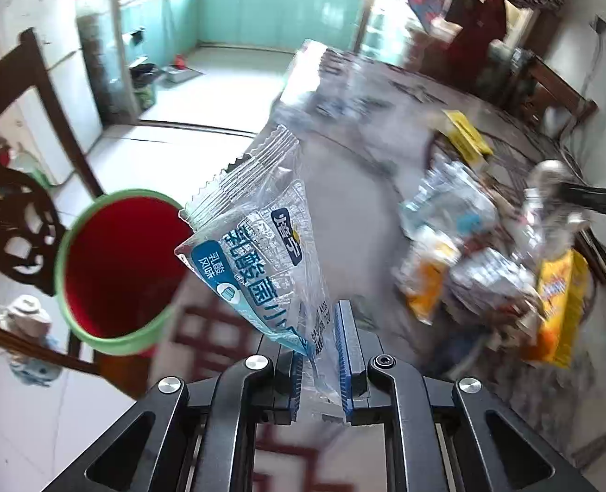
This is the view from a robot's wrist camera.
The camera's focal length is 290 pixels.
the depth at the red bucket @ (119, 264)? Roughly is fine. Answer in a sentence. Seen from the camera, the red bucket @ (119, 264) lies at a depth of 44 cm.
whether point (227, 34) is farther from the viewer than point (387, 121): yes
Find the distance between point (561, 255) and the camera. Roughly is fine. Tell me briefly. The camera sees point (561, 255) at a depth of 18 cm.
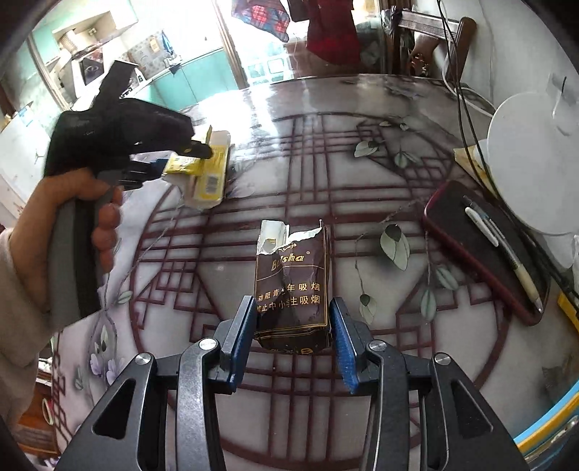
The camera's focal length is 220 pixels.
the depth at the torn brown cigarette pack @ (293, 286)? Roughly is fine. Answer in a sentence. Seen from the camera, the torn brown cigarette pack @ (293, 286) lies at a depth of 12 cm.
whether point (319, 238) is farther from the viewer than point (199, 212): no
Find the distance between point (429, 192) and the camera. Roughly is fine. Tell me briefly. The camera sees point (429, 192) at a depth of 20 cm.
